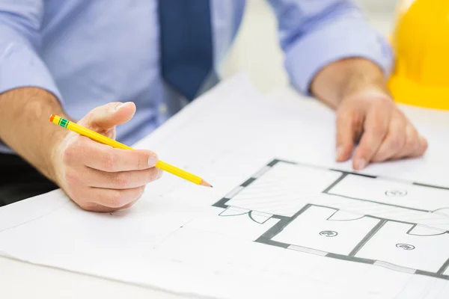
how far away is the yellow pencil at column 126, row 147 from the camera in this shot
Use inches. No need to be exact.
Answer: 39
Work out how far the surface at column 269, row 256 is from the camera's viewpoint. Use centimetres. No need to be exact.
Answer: 94
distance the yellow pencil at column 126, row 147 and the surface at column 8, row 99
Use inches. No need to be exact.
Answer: 9
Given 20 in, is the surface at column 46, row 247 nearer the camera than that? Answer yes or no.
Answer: no
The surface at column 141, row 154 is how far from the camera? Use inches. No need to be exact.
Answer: 39
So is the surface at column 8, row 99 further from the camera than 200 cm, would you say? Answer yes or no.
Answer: no
